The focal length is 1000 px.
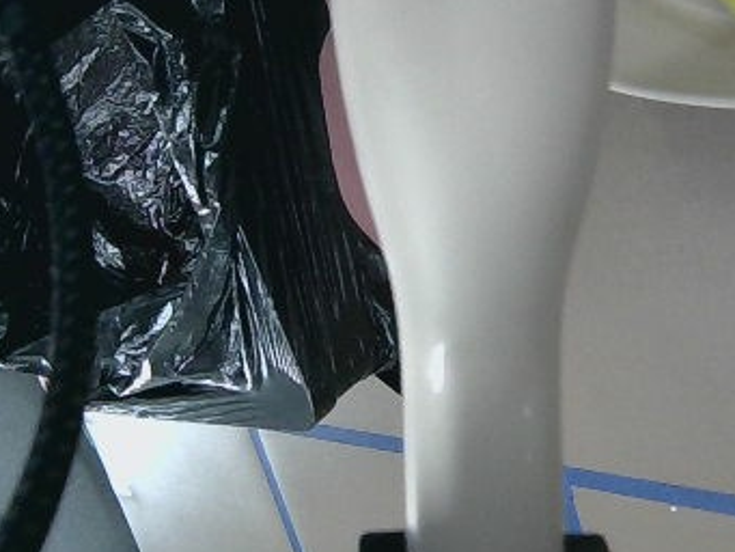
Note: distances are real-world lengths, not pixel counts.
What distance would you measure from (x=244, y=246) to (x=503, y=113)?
0.224 meters

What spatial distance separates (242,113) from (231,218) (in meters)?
0.036

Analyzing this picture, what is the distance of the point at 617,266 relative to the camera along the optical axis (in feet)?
1.181

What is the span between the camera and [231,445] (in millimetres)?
628

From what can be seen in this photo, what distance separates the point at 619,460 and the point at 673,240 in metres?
0.108

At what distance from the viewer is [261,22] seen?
0.331 meters

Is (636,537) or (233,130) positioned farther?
(636,537)

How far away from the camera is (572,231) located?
138 mm

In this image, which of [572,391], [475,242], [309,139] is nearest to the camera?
[475,242]

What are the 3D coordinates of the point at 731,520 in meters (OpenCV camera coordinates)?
(0.138, 0.093, 0.376)

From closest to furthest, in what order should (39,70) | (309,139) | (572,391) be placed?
(39,70)
(309,139)
(572,391)

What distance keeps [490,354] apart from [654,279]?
23.3 cm

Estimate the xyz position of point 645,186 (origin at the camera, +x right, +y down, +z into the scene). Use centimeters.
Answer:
(9.5, -3.1, 33.6)

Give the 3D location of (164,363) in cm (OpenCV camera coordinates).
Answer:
(-8.1, 3.5, 40.6)

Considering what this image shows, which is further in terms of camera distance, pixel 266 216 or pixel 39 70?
pixel 266 216

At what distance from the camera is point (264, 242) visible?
34.6 centimetres

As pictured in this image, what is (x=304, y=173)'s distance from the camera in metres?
0.353

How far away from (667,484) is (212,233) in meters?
0.202

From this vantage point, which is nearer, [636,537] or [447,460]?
[447,460]

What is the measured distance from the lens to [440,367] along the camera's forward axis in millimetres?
138

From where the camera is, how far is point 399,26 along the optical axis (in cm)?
12.9

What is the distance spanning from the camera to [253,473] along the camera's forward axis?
2.050 feet

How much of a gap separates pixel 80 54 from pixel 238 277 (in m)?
0.098
